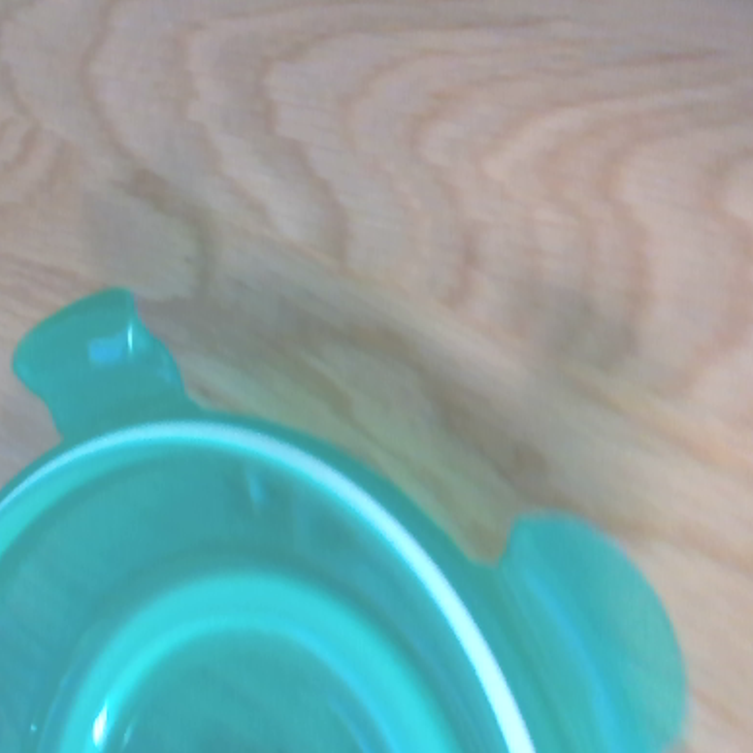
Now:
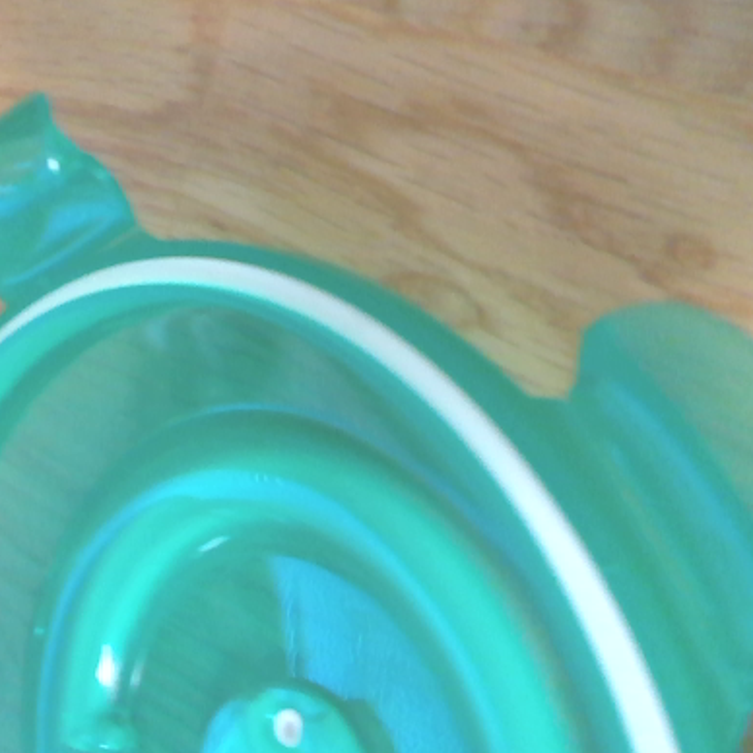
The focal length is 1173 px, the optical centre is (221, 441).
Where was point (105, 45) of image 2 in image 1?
[130, 247]
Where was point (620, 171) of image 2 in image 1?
[487, 396]
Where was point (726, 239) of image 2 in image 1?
[554, 453]
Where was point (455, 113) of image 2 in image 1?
[379, 338]
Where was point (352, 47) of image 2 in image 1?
[311, 279]
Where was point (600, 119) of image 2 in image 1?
[477, 357]
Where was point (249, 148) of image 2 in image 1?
[232, 340]
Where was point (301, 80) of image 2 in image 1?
[274, 297]
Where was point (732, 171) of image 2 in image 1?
[560, 406]
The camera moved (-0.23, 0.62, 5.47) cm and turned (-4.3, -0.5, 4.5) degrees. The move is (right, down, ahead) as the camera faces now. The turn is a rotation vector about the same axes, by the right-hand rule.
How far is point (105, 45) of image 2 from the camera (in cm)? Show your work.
Same point in image 1: (130, 247)
Lens distortion: small
With the camera's turn undone = (130, 247) rotated by (4.3, 0.5, -4.5) degrees = (120, 163)
Shift in y = 163 - 45 = 118 px
Pixels from centre = 163 - 441 = -278 px
Depth = (focal length · move down - pixels from centre · move ahead) / shift = (1173 · 0.62 - (-278) · 5.47) / 118 = (727.26 - (-1520.66)) / 118 = 2247.92 / 118 = 19.1 cm
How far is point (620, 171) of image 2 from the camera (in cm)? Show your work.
Same point in image 1: (487, 396)
Lens distortion: small
With the camera's turn undone = (487, 396) rotated by (4.3, 0.5, -4.5) degrees = (492, 286)
Shift in x = 492 - 620 = -128 px
Pixels from centre = 492 - 221 = 271 px
Depth = (focal length · move right - pixels from centre · move ahead) / shift = (1173 · (-0.23) - 271 · 5.47) / (-128) = (-269.79 - 1482.37) / (-128) = -1752.16 / (-128) = 13.7 cm
